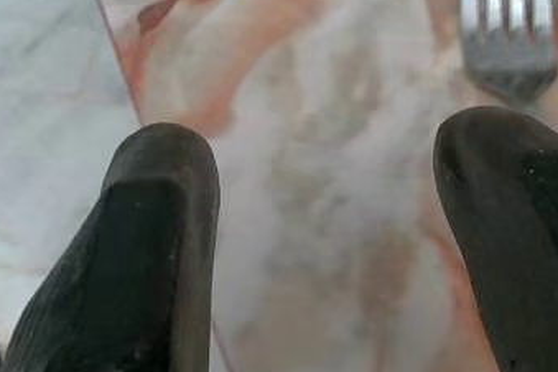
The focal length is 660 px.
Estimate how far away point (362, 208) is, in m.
0.159
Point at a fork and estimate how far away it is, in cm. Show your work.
Pixel: (509, 55)
Edge pixels: (460, 15), (552, 6)
Span in the image = √((552 − 460)² + (15 − 6)²) = 92 px
Physical span ≈ 2.4 cm
Depth = focal length × physical span ÷ span in the image = 660 × 2.4 ÷ 92 = 17.2 cm
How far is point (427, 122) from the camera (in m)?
0.170
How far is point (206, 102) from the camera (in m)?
0.184
